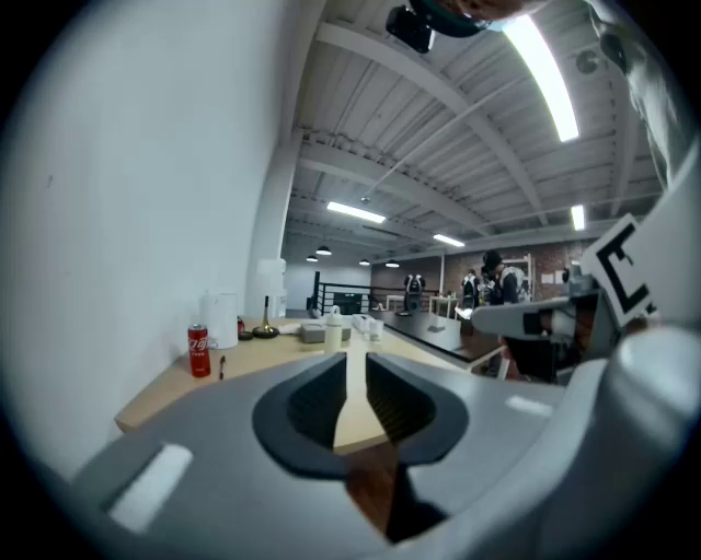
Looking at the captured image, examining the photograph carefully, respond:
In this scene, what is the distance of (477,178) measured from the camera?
82.12 inches

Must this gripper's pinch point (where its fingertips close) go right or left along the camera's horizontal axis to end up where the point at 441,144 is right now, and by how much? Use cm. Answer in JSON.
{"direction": "right", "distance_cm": 117.5}

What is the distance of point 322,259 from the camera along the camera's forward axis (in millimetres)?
5013

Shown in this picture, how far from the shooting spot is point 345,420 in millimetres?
277

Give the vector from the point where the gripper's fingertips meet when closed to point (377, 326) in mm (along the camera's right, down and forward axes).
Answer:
(125, 205, 674)

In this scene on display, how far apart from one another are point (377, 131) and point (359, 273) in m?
3.97

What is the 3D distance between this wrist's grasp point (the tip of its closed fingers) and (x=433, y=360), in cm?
66.3

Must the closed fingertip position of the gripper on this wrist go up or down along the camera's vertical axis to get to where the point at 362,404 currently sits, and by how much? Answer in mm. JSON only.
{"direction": "down", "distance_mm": 260}

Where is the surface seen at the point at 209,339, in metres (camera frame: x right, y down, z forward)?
(-0.488, 0.228, 0.447)

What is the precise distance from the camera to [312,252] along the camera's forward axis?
16.673 feet

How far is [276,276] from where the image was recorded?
0.72m

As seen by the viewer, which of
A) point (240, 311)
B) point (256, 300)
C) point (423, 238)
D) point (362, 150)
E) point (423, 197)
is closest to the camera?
point (240, 311)

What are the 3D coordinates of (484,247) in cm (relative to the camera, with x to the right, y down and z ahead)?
(365.1, -72.4, 372.9)

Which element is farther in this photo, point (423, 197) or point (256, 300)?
point (423, 197)

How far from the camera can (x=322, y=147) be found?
1872 millimetres

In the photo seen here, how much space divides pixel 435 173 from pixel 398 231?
209.7 centimetres

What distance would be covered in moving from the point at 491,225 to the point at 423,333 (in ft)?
14.55

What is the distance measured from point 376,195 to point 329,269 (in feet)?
8.84

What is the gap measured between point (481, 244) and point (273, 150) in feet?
16.55

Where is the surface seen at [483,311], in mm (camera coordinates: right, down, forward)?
(119, 33, 122)

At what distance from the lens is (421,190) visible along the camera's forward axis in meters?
2.50

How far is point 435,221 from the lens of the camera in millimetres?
3938

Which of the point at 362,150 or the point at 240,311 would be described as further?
the point at 362,150

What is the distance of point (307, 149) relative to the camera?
1802mm

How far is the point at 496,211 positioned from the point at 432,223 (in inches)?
64.93

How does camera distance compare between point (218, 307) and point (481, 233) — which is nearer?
point (218, 307)

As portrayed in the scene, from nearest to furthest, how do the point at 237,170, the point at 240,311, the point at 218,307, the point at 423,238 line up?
the point at 218,307, the point at 237,170, the point at 240,311, the point at 423,238
